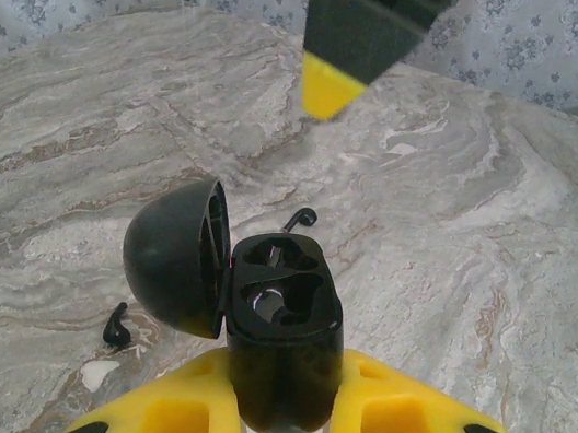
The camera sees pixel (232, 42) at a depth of 635 mm.
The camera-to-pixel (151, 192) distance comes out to 374 mm.
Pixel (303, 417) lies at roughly 70 mm from the camera.
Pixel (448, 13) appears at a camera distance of 648 mm.
